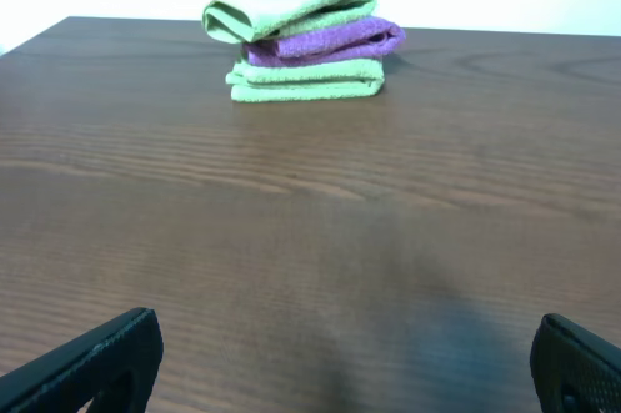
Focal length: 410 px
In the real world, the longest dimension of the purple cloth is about 16.2cm.
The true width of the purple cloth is 3.2cm.
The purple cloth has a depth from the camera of 41.2cm.
